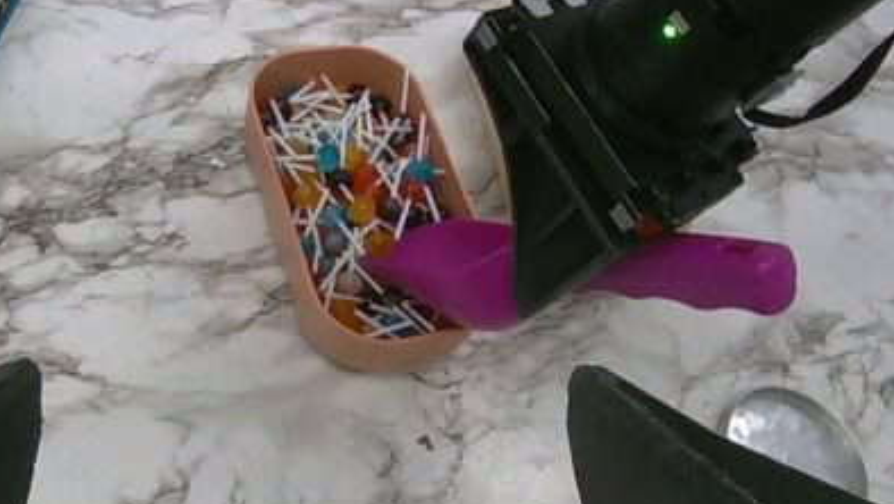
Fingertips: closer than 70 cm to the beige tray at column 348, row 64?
yes
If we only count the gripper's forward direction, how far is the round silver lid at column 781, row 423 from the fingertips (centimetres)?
17.5 cm
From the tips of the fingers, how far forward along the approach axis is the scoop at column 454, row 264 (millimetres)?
184 mm
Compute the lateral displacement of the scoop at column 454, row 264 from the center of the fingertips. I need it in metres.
0.058 m right
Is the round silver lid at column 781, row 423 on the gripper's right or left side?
right
